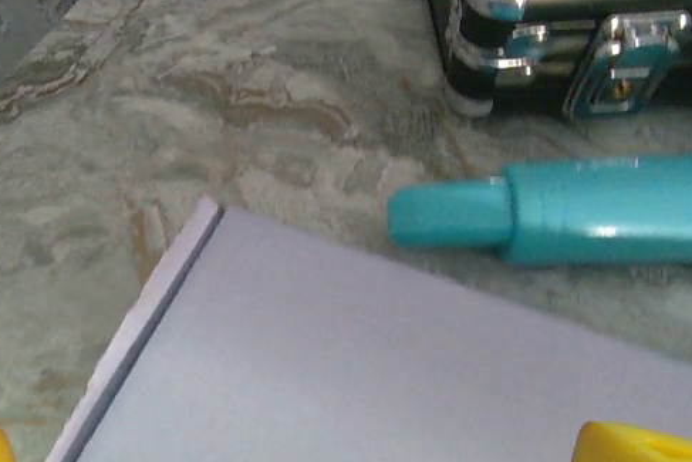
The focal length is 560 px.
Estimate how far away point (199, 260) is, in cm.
17.1
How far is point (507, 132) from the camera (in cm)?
21.3
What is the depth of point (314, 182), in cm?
20.9
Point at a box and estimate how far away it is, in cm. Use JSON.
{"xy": [310, 411], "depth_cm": 15.0}
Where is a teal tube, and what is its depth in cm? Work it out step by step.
Location: (623, 211)
Opposite edges: (556, 162), (562, 263)
Span in pixels = sqrt((562 - 556)**2 + (263 - 162)**2) = 101 px
Real span ~ 3.1 cm
Depth = focal length * real span / span in pixels = 560 * 3.1 / 101 = 17.2 cm
